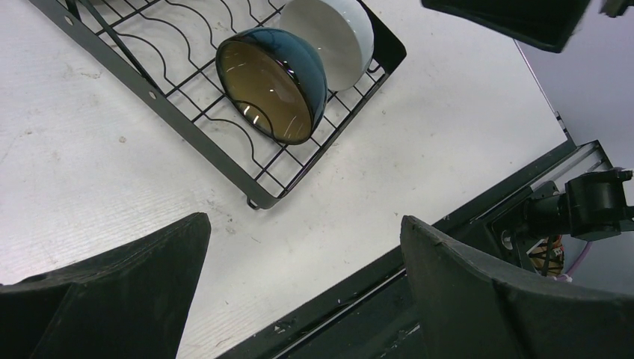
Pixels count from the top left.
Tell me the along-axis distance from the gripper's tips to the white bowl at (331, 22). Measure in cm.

26.4

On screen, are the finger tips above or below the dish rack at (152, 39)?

Below

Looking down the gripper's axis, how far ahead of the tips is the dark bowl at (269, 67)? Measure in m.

0.179

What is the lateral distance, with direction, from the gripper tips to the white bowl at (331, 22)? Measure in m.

0.019 right

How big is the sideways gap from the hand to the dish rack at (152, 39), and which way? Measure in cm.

18.5 left

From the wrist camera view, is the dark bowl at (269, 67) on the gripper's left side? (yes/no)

Yes

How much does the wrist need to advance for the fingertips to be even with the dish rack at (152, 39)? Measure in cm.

27.9

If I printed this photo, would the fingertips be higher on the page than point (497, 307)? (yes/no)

Yes

